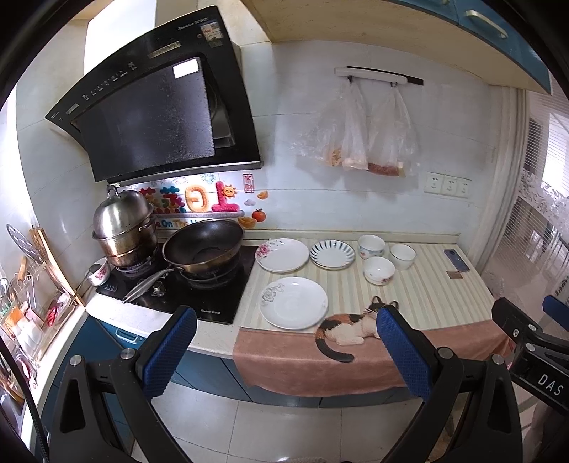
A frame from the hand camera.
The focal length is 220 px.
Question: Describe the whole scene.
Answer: A kitchen counter holds several plates, white cups and a patterned cloth with a cat-like design, next to a black stove with a wok and a steel pot. A dark range hood hangs above the stove, and plastic bags hang from a rack on the wall. Blue cabinets and a pale tiled floor are below, and utensils stand on the left.

Question: Tell me how far into the scene the grey flower located at (293, 303) sits, measured from the camera.
Answer: around 63.0 centimeters

Question: Could you estimate how far the surface at (229, 200) is from the camera?
Answer: around 84.7 centimeters

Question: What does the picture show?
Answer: A wide-angle view of a kitchen counter with plates, cups, a stove with cookware, and black gripper parts at the edges.

Question: From this vantage point, how far off is the blue-striped dish located at (333, 253)?
Answer: around 81.4 centimeters

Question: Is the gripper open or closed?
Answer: The gripper is open.

Question: Guess how far the slanted range hood located at (156, 107) is from the lens.
Answer: around 43.9 centimeters

